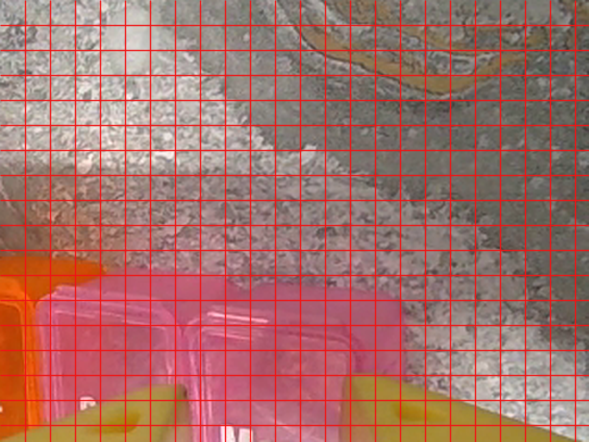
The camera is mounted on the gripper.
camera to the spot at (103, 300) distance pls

0.112 m

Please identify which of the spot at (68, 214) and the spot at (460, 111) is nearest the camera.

the spot at (460, 111)

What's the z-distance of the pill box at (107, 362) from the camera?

0.113 m

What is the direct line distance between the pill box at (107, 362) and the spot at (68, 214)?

0.041 m

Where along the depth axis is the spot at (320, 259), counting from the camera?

0.122 m

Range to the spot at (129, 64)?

0.130 m

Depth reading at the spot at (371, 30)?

0.111 m

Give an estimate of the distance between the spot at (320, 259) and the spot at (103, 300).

0.035 m

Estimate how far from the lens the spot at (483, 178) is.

0.108 m

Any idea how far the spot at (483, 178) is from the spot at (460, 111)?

0.010 m

